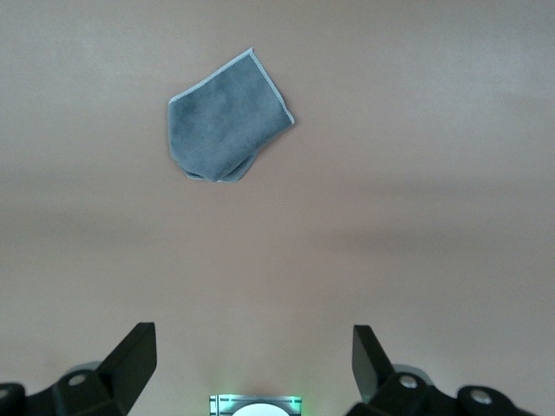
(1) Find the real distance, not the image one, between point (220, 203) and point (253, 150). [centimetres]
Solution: Roughly 10.8 centimetres.
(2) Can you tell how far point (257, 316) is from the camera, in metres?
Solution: Approximately 0.639 metres.
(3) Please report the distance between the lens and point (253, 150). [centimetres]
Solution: It's 55.1 centimetres away.
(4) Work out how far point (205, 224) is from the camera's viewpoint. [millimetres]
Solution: 588 millimetres or so.
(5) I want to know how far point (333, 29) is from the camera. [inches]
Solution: I'd estimate 20.0 inches.
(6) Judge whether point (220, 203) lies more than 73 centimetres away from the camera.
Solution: No
